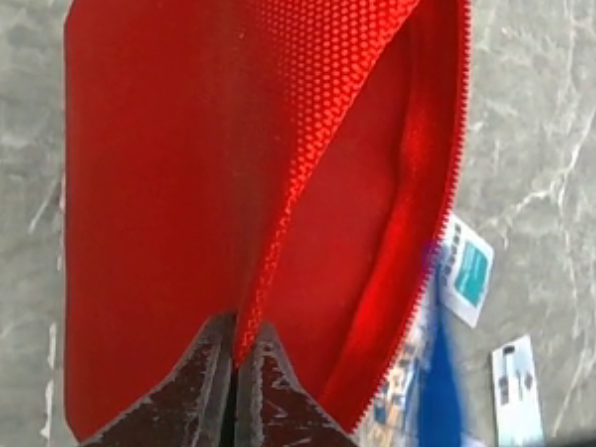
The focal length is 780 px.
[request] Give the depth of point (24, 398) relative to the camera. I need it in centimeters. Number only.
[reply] 29.9
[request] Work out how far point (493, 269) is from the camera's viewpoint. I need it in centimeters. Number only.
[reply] 53.7
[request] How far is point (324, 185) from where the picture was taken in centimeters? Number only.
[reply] 18.7
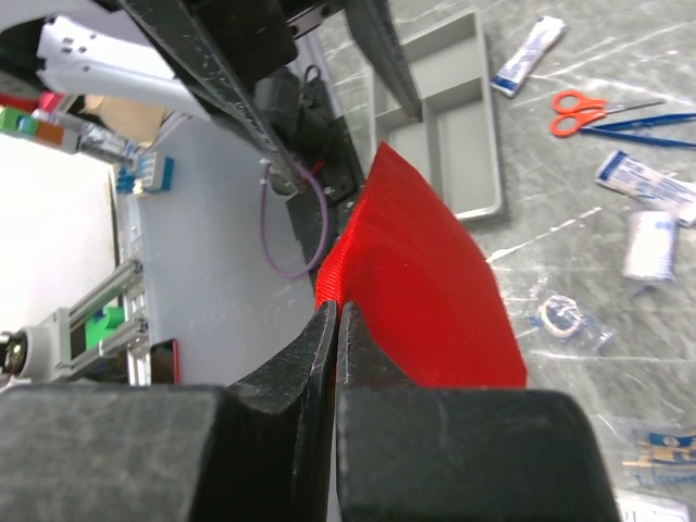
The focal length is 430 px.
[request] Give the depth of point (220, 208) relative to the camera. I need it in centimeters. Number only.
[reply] 70.6
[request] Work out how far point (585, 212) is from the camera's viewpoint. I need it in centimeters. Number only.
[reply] 39.1
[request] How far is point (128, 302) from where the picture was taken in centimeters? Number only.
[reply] 82.2
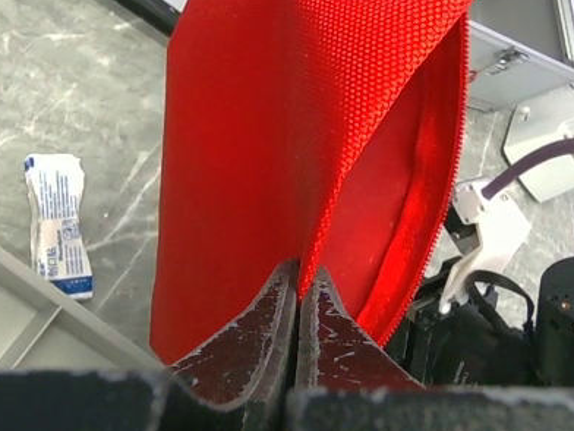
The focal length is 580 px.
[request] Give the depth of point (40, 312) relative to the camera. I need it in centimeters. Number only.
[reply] 32.5
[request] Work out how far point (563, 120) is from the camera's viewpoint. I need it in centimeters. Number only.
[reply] 61.8
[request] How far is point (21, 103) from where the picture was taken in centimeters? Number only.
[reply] 34.0
